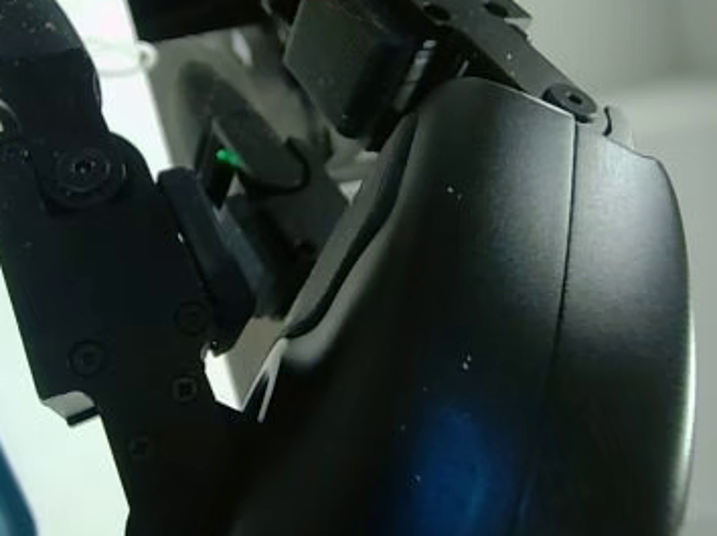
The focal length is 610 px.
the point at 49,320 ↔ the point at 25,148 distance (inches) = 1
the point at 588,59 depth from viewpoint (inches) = 127
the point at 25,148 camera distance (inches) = 3
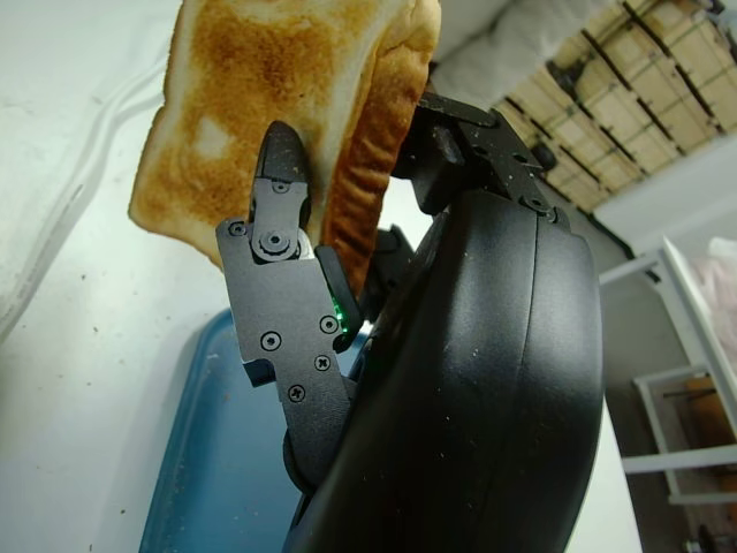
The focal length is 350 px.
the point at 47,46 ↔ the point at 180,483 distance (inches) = 12
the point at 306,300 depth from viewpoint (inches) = 3
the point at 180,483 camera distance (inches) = 7
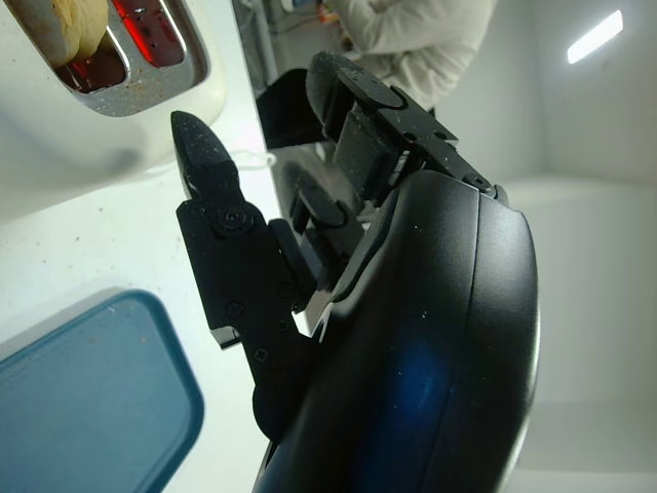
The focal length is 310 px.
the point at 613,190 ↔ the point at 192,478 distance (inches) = 138
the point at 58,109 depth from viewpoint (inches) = 3
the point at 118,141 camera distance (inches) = 4
